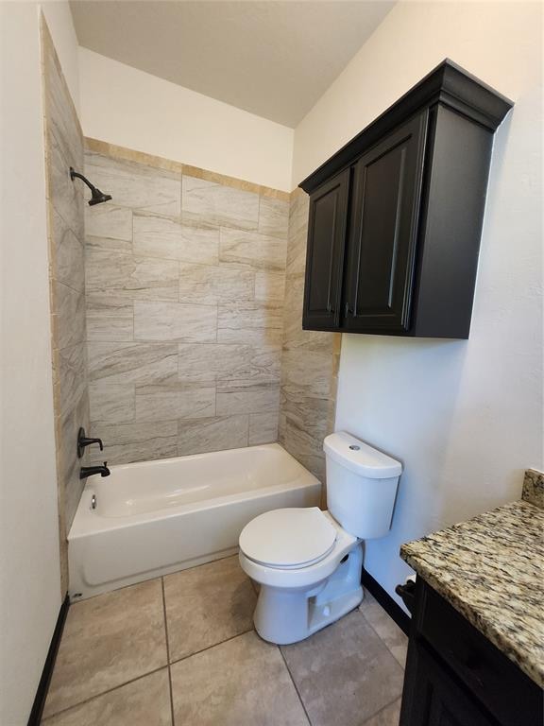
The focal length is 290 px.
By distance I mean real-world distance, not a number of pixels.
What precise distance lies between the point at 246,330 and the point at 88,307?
1036 millimetres

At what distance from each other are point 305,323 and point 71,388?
1214mm

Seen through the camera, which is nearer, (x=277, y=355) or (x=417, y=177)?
(x=417, y=177)

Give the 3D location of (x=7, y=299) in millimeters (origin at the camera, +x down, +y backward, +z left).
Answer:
(-171, -791, 712)

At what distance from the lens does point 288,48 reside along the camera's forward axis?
5.13ft

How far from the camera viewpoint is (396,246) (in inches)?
40.1

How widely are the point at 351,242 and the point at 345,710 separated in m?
1.74

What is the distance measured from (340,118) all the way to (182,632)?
2.74 meters

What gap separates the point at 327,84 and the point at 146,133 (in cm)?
114

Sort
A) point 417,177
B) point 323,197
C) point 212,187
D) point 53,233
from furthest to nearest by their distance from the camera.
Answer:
point 212,187 > point 323,197 > point 53,233 > point 417,177

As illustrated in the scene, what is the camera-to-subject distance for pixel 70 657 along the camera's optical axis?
1.16m

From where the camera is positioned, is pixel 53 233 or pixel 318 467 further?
pixel 318 467

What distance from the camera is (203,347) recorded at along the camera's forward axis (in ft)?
7.05

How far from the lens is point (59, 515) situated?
1260 millimetres

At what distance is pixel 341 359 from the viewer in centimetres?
170

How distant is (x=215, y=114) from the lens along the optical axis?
1.98m

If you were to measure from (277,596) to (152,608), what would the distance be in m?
0.63

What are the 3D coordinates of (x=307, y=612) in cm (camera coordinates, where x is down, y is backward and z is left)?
(109, -129, -16)

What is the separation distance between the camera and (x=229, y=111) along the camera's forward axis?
6.59 feet

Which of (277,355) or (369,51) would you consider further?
(277,355)

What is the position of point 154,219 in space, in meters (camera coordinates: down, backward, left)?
(-0.92, -1.90, 0.76)

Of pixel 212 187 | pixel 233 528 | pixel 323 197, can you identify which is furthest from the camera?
pixel 212 187

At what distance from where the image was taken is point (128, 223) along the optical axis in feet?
6.05
